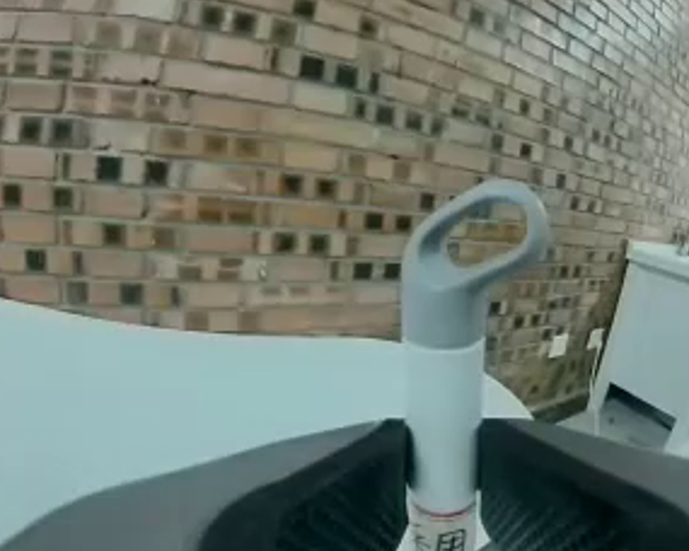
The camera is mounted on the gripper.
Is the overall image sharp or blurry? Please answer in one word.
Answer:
Blurry
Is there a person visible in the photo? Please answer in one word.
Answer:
No
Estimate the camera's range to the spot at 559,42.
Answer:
Around 30.5 in
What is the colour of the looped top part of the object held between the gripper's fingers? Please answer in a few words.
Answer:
Grey
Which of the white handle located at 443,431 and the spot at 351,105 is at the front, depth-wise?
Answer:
The white handle located at 443,431
